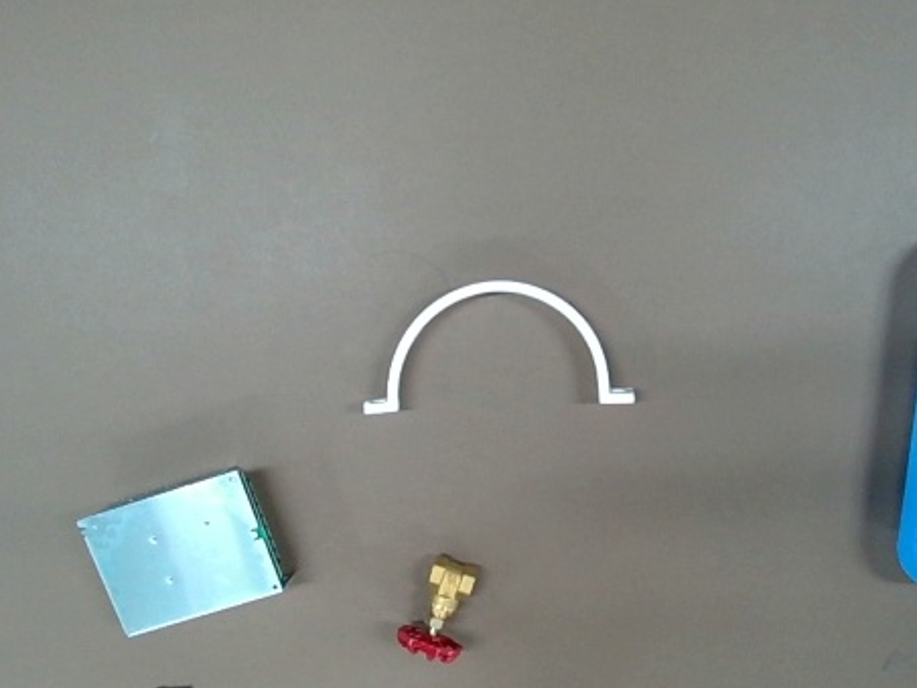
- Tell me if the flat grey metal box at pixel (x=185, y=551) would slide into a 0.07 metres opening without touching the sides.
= No
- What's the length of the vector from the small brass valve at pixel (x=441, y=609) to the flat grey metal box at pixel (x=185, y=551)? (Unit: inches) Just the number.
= 7.8
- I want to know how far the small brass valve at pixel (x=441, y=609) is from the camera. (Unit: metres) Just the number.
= 0.606
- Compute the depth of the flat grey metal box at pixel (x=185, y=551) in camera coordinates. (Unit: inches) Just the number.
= 23.2
